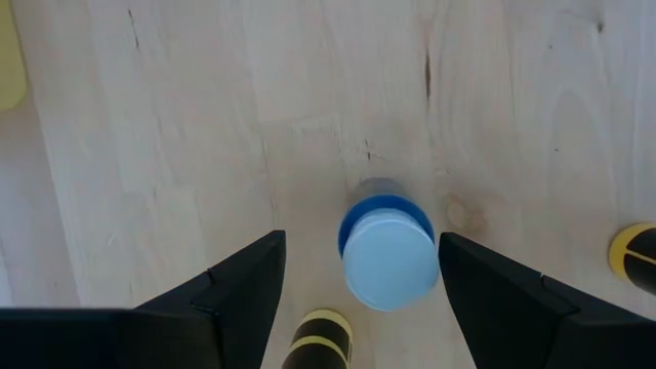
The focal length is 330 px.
Sideways move to line up with the yellow tray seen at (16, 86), please. Round it.

About 20 centimeters left, I think.

Along the gripper's forward direction, how far do the fingertips have left to the yellow tray? Round it.

Around 11 centimeters to go.

Tell me the up/down offset of the yellow tray relative to the end effector's line of sight in the wrist image. Round it.

It's 4 centimeters up.

